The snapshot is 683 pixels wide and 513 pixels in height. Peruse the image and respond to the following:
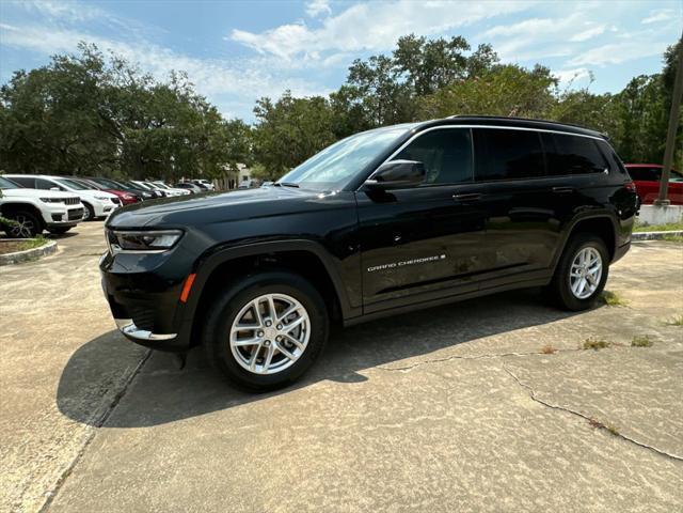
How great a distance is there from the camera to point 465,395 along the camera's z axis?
279cm

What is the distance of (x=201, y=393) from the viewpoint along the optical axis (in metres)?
2.91

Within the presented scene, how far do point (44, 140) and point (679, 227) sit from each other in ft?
125

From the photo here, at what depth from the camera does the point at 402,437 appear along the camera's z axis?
238cm

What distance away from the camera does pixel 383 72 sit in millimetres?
42562

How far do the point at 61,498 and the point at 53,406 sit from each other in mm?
953

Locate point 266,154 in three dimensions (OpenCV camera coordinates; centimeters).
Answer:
(-664, -899, 3859)

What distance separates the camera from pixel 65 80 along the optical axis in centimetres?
2898

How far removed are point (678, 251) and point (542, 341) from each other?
5.92 meters

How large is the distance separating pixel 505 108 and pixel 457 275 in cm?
1355

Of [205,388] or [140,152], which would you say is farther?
[140,152]

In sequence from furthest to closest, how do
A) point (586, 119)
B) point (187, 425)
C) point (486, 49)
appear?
point (486, 49)
point (586, 119)
point (187, 425)

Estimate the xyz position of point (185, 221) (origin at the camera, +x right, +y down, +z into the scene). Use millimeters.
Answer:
(-942, -209, 2637)

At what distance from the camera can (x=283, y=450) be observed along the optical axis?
2.30 m

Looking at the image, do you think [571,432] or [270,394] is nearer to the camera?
[571,432]

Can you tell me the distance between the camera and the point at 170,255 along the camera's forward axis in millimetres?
2586

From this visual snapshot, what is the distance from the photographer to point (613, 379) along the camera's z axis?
2967 millimetres

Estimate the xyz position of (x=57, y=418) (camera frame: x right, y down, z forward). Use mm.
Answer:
(-1719, 977, 2645)

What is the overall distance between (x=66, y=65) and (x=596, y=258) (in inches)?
1367

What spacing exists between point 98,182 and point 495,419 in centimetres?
1928

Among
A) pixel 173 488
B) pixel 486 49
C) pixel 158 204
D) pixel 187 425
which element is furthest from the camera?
pixel 486 49

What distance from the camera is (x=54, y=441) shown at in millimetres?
2412

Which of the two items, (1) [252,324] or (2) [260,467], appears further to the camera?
(1) [252,324]
